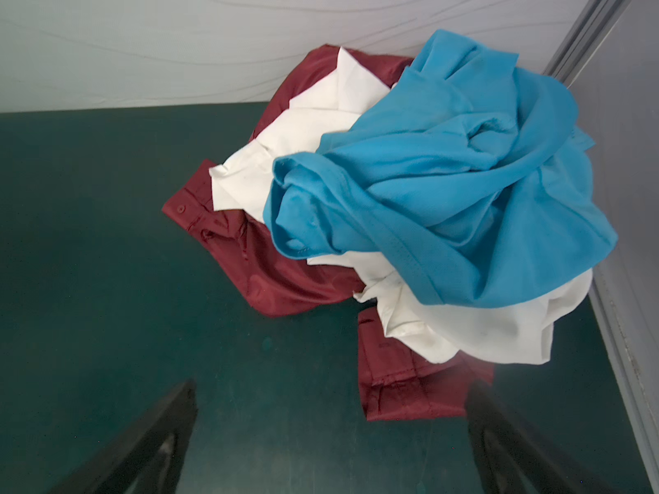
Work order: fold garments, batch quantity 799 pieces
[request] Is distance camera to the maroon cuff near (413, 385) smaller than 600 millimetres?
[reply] Yes.
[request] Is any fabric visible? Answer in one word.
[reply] Yes
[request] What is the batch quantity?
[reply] The batch quantity is 799 pieces.
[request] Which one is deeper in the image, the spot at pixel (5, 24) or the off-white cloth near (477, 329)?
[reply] The spot at pixel (5, 24).
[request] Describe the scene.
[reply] A crumpled pile of blue, white and maroon fabric lies on a dark green surface. Pale sheeting runs along the back, and a grey panel with a metal edge is on the right. Two dark, blurry gripper fingers show at the bottom.
